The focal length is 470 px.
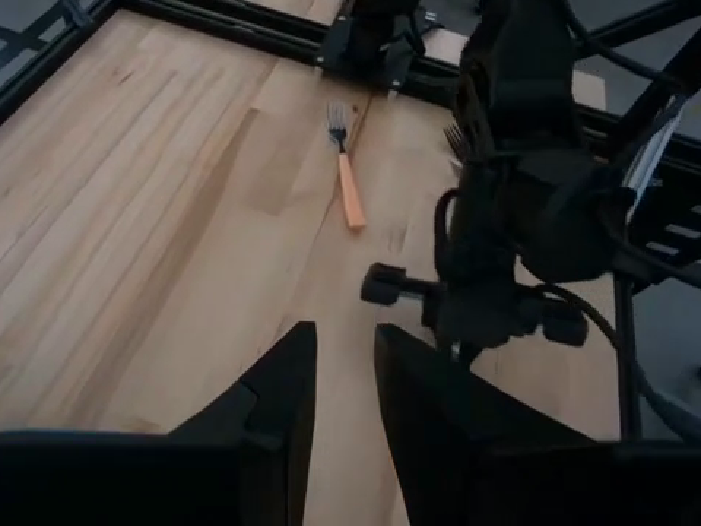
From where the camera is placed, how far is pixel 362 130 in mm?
618

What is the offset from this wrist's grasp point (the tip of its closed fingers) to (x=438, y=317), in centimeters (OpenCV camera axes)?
(6.7, 2.3, 26.6)

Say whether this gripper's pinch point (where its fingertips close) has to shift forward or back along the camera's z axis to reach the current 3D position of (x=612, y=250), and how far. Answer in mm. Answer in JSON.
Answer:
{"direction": "forward", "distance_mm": 205}

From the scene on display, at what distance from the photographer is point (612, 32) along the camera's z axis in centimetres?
54.9

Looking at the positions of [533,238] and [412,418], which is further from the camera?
[533,238]

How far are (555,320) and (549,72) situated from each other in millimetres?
188

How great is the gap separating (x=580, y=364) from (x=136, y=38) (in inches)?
26.94

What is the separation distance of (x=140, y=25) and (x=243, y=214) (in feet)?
1.187

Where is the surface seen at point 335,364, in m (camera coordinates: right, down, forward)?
(-0.015, 0.095, 0.444)

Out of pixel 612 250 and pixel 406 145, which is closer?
pixel 612 250

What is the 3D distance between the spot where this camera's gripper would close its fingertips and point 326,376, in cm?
33.8

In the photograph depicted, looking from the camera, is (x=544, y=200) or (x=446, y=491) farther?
(x=544, y=200)

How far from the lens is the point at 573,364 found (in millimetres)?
496

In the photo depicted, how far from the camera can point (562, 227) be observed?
30.4 cm

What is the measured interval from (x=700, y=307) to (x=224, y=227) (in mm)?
1639

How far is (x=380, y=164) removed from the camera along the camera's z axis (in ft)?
1.941

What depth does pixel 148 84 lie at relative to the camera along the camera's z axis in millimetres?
589

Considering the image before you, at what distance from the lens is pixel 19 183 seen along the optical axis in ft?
1.559

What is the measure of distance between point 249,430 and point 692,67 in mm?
689

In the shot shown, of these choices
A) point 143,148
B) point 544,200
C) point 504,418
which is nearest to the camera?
point 504,418

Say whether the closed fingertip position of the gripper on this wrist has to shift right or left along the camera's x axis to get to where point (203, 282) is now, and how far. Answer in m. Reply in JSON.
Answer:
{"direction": "left", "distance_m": 0.147}

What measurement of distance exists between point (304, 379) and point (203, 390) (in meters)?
0.363

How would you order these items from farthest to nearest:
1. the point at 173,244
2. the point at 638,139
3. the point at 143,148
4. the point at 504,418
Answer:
the point at 638,139
the point at 143,148
the point at 173,244
the point at 504,418

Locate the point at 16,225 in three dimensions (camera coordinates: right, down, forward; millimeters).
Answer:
(-338, -38, 448)

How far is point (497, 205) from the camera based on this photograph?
13.36 inches

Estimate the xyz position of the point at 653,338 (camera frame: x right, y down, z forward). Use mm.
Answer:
(901, 226, 1482)

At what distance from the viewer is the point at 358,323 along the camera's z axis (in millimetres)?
471
